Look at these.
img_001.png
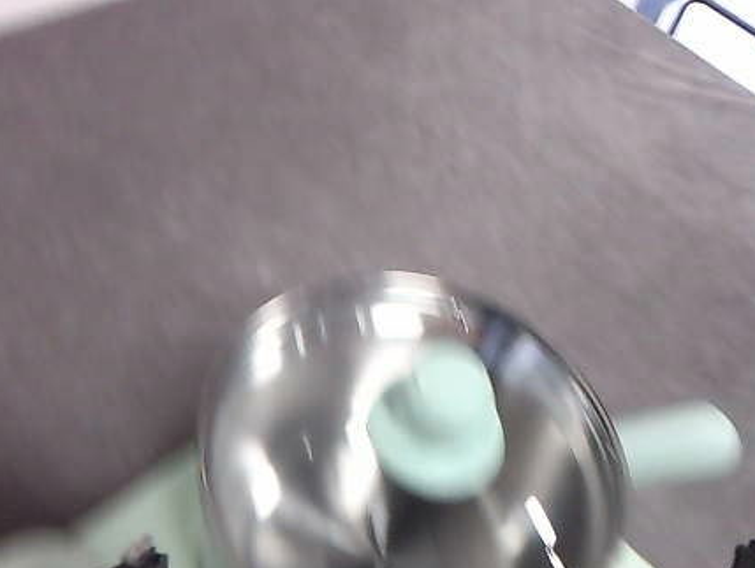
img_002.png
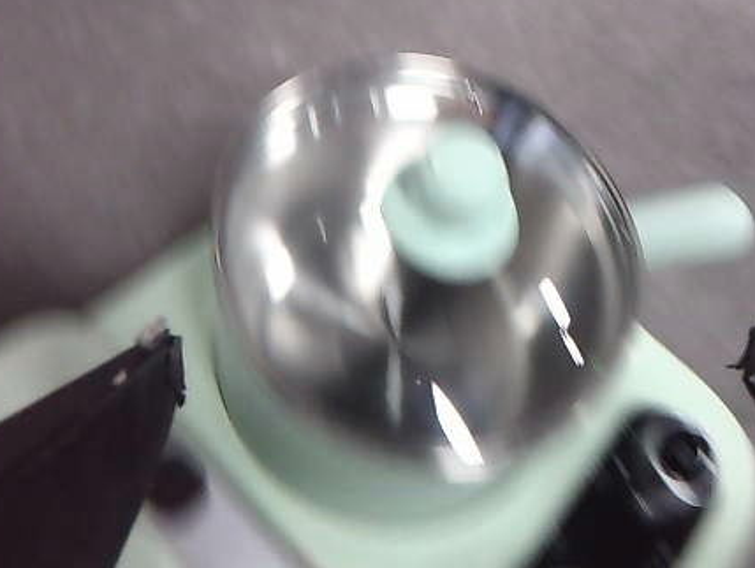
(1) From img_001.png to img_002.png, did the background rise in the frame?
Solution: Yes.
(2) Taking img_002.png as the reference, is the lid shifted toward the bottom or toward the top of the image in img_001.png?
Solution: Toward the bottom.
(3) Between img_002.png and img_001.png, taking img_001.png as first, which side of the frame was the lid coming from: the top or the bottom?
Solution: The bottom.
